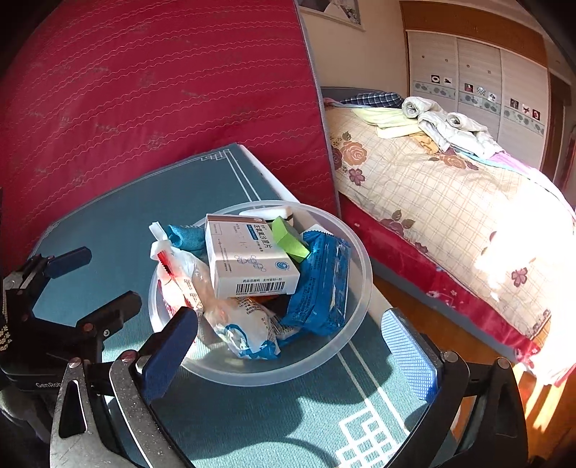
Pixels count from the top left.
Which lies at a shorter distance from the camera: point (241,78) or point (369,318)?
That would be point (369,318).

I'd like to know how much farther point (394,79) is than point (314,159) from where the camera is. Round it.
Point (394,79) is farther by 138 cm.

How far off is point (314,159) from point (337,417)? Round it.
83 cm

